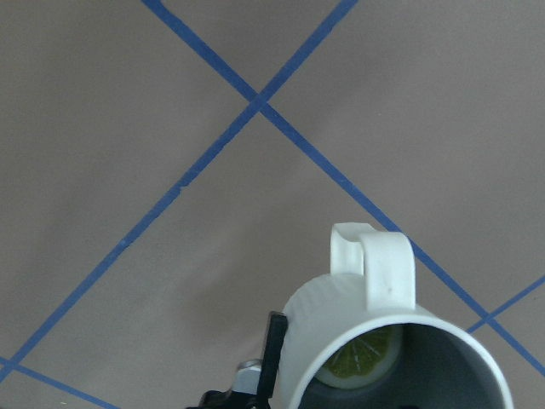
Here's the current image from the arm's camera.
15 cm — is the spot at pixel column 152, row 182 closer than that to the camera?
no
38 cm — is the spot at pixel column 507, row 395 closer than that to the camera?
yes
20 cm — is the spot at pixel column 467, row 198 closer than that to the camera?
no
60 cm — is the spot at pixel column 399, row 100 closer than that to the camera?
yes
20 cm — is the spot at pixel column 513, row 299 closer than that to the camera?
no
